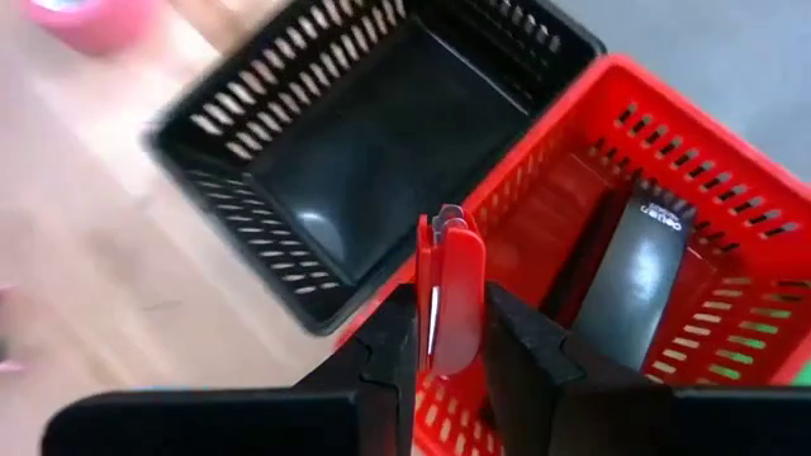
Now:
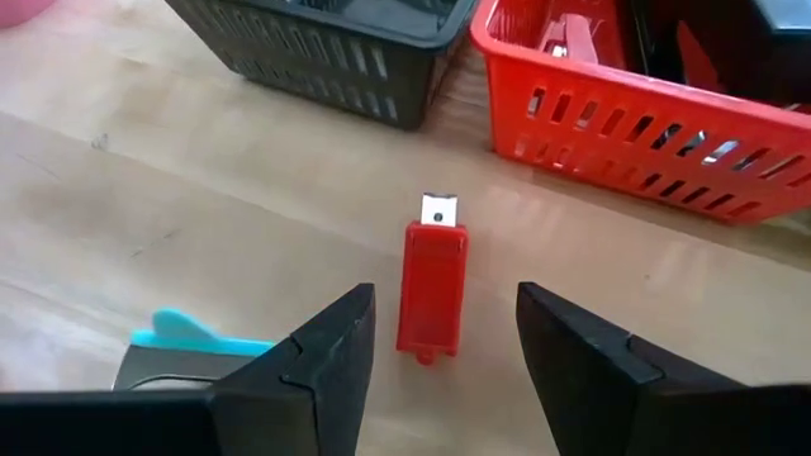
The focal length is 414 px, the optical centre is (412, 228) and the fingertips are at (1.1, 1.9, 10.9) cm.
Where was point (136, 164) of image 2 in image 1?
[161, 233]
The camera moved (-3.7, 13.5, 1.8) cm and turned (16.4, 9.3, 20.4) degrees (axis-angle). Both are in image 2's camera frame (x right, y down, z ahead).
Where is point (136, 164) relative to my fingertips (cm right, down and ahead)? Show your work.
In image 1: (161, 233)
Lens distortion: small
Corrected for the turn = (161, 233) rotated by (-16.4, -9.3, -20.4) degrees = (77, 485)
Shift in y = 485 − 164 = 321 px
Pixels from centre = 485 − 228 = 257 px
Depth = (focal length × move down − pixels from centre × move ahead) / shift = (414 × 13.5 − 257 × 1.8) / 321 = (5589 − 462.6) / 321 = 5126.4 / 321 = 16.0 cm
Right of the camera = (x − centre x) × depth / focal length = (136 − 412) × 16.0 / 414 = -10.7 cm
Down from the camera = (y − centre y) × depth / focal length = (164 − 228) × 16.0 / 414 = -2.5 cm
From the fingertips = (right, down, depth) − fingertips = (-10.7, -2.5, 16.0) − (1.1, 1.9, 10.9) = (-11.8, -4.4, 5.1) cm
Between the fingers? no
